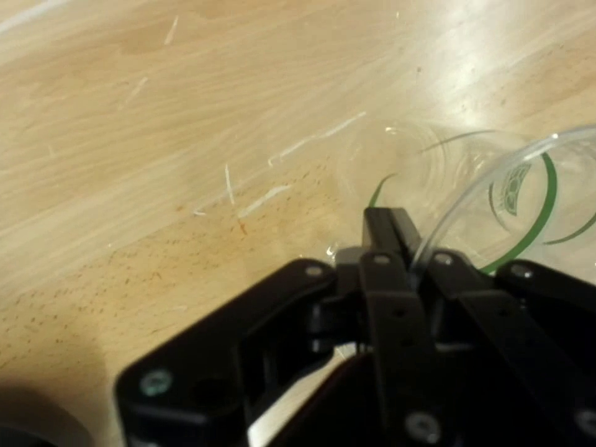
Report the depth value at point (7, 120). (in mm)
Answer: About 281 mm.
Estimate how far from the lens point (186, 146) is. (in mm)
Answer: Approximately 306 mm.
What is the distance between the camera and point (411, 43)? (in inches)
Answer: It's about 12.6 in away.
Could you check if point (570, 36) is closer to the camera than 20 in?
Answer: yes
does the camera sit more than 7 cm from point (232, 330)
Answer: yes
